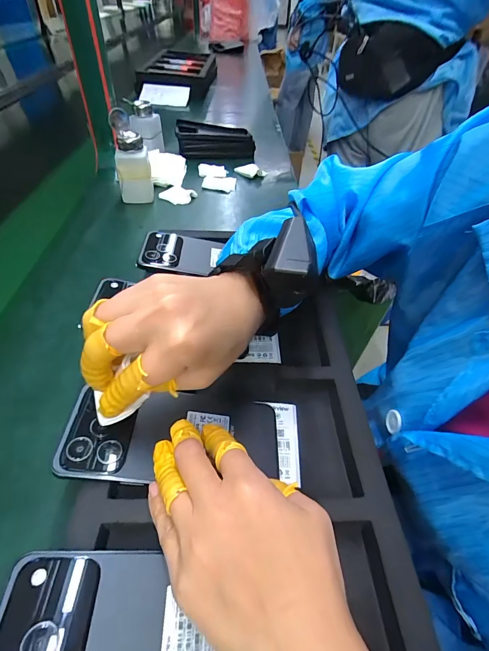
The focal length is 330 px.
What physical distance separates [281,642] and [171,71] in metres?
1.349

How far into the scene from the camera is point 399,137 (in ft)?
2.890

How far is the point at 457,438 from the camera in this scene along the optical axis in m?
0.204

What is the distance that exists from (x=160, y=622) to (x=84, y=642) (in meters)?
0.039

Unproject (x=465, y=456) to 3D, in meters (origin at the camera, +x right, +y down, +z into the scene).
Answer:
(0.130, 0.077, 0.196)

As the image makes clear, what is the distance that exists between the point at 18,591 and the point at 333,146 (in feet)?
3.698

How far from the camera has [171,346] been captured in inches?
7.62

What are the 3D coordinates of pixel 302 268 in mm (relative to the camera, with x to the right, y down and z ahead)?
(37, -36, 211)

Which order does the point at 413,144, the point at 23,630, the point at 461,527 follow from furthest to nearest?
the point at 413,144 → the point at 461,527 → the point at 23,630

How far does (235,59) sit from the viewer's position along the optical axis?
1.634 meters

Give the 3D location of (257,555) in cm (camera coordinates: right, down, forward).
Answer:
(0.6, 11.4, 16.5)

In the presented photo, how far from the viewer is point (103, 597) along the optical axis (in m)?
0.189

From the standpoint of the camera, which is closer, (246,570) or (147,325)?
(246,570)

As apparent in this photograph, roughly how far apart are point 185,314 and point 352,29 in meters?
0.976

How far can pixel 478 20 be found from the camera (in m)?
0.720

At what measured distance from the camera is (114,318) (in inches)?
8.15

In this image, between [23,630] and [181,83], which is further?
[181,83]

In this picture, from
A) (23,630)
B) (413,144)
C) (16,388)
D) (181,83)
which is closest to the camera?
(23,630)

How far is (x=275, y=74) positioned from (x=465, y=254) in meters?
2.535

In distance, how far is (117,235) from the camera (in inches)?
20.26

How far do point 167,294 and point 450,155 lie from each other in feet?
0.734

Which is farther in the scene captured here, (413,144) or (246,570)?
(413,144)

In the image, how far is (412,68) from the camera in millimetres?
773
